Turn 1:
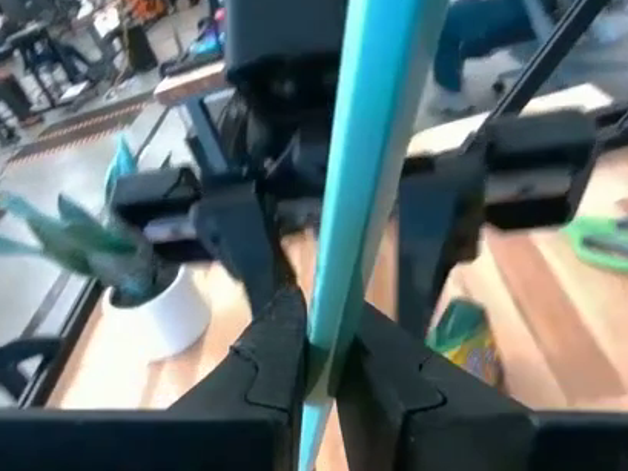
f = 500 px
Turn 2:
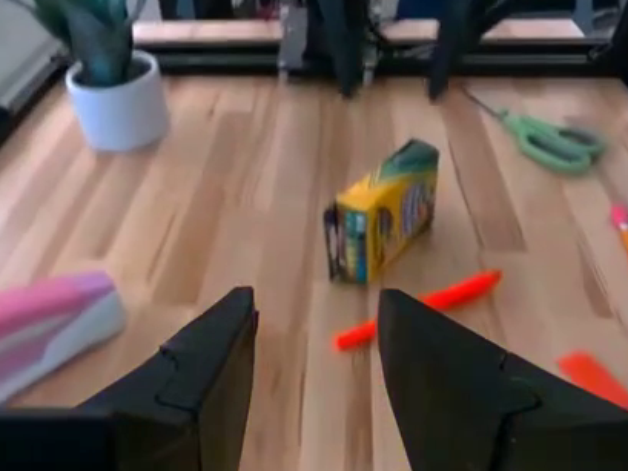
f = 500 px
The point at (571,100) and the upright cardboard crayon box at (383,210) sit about 388 millimeters from each other.
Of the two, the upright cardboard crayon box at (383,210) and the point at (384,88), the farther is the point at (384,88).
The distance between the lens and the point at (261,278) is 414 millimeters.
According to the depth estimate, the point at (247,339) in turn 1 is 78 millimeters from the camera.
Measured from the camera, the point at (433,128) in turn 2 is 579 millimeters away.
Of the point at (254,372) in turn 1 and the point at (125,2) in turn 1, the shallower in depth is the point at (254,372) in turn 1.
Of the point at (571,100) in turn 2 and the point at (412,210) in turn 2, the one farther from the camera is the point at (571,100) in turn 2.
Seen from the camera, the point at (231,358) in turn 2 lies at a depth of 73 millimeters.
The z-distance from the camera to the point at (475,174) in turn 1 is 183 millimeters.
